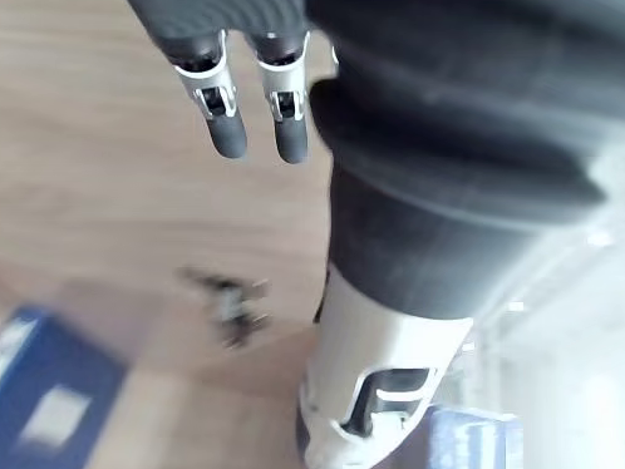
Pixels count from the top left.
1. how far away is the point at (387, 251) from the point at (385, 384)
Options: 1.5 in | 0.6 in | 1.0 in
1.5 in
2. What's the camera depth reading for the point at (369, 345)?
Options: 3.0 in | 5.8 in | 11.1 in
3.0 in
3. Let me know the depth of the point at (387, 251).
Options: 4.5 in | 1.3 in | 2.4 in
2.4 in
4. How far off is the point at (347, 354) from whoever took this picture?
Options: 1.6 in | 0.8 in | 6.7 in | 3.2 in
3.2 in
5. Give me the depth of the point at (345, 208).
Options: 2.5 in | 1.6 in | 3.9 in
2.5 in
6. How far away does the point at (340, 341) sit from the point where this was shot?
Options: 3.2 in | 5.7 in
3.2 in
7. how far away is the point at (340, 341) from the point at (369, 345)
0.3 in
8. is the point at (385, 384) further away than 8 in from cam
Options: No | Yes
No
